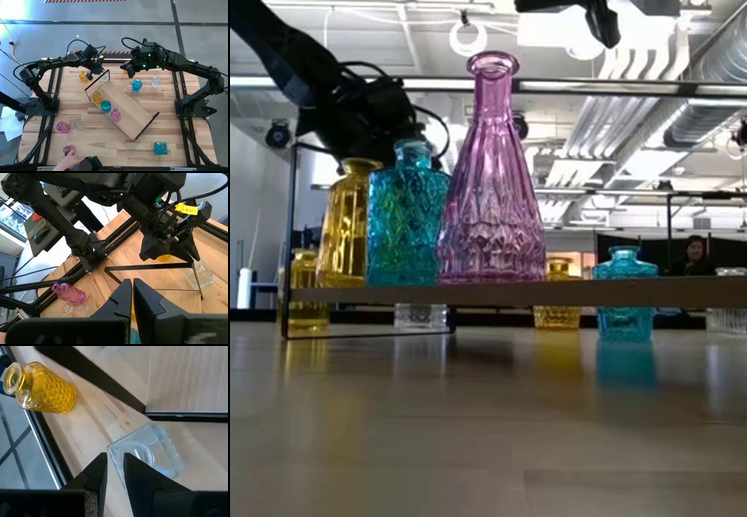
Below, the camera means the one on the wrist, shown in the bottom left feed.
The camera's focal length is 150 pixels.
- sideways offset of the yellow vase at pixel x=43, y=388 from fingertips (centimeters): 10 to the left
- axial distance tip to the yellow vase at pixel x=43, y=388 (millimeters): 129
